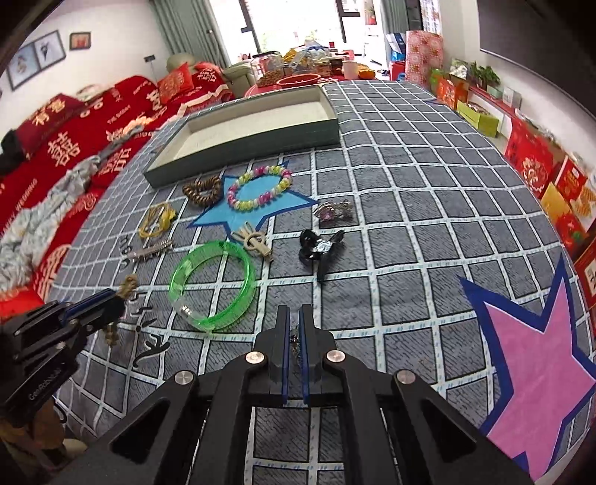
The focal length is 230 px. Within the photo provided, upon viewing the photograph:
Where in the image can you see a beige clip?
(254, 241)

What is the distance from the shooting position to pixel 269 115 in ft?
1.190

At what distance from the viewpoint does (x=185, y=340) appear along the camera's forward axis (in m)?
0.151

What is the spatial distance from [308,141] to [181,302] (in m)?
0.227

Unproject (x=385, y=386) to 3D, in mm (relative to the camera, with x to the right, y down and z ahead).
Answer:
(32, 45, 65)

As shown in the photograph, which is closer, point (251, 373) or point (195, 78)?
point (251, 373)

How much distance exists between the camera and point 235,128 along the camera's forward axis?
1.174ft

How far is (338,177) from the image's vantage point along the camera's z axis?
0.221m

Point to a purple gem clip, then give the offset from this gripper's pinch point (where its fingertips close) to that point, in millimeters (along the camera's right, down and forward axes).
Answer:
(331, 210), offset (33, -74, 60)

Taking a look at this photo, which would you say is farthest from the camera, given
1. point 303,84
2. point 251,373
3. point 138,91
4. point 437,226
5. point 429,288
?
point 138,91

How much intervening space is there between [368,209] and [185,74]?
242.2 cm

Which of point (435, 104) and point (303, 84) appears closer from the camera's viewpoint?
point (435, 104)

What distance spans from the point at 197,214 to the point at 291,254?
4.99 inches

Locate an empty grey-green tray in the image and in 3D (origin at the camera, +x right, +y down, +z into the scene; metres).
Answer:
(241,141), at (-0.061, -0.138, 0.252)

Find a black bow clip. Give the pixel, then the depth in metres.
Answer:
(320, 247), 0.160 metres

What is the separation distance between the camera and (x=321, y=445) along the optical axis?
0.316 ft

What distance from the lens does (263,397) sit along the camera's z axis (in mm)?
65

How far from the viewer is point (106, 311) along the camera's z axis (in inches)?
4.81

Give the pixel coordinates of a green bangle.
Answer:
(212, 285)

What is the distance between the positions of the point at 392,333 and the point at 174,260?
0.644 feet

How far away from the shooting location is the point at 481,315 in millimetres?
114

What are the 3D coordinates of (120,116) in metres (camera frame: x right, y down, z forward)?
(-1.405, -1.131, 1.216)
